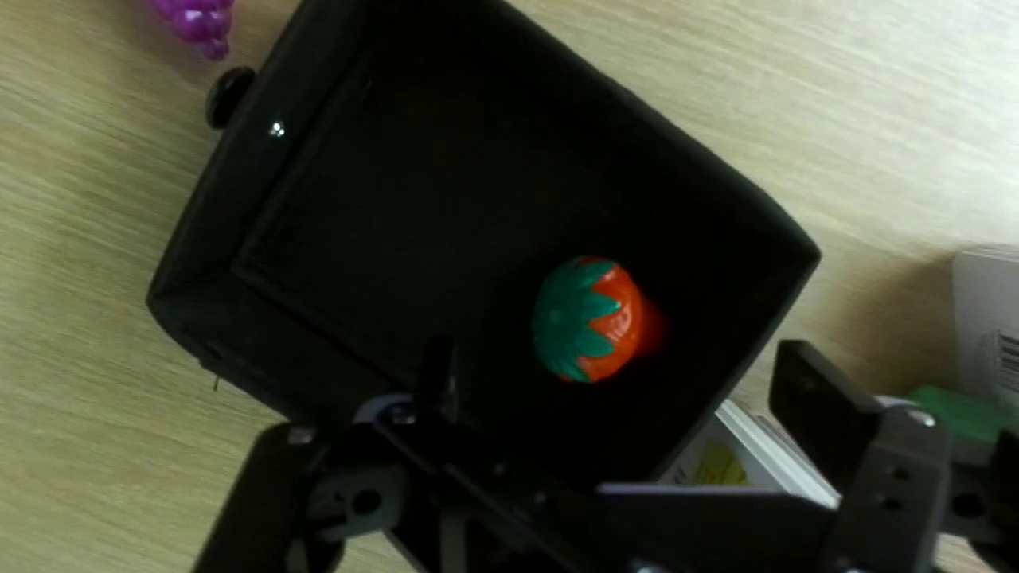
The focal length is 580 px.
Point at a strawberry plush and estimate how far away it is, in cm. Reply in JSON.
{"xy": [589, 322], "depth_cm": 20.0}
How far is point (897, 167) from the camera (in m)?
0.239
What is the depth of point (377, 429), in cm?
11.2
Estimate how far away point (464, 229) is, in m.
0.239
